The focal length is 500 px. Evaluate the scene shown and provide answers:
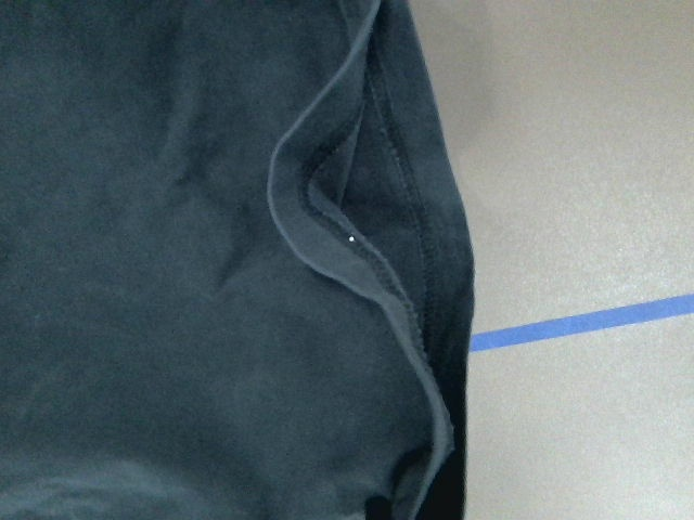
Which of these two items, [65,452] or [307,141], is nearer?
[307,141]

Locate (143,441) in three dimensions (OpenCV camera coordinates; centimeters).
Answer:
(-9.6, 8.6, 23.4)

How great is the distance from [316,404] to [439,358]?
61 mm

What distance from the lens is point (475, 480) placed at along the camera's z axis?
0.286 meters

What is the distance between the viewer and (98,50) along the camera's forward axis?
0.187m

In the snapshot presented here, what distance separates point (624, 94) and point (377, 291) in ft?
0.375

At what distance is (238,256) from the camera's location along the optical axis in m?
0.212

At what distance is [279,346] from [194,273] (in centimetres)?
4.8

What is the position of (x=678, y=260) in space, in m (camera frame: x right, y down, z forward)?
(0.137, 0.001, 0.207)

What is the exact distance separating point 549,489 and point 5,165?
31.6cm

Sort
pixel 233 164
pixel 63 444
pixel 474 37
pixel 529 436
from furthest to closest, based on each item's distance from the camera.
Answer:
pixel 529 436
pixel 63 444
pixel 233 164
pixel 474 37

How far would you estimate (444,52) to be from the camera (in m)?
0.181

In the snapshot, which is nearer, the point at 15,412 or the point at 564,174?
the point at 564,174

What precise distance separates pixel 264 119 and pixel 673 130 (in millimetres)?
152

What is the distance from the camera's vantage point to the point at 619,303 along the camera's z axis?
22.1cm

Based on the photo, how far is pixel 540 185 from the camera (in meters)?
0.200

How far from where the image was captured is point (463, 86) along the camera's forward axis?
0.186 metres

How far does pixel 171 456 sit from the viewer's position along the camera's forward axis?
0.234 metres

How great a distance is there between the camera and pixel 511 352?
0.788 feet

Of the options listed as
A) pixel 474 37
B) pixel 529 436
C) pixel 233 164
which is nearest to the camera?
pixel 474 37

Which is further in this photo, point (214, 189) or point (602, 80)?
point (214, 189)

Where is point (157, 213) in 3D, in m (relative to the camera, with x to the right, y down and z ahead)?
(-0.080, -0.019, 0.210)

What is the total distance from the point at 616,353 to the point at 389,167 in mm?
142
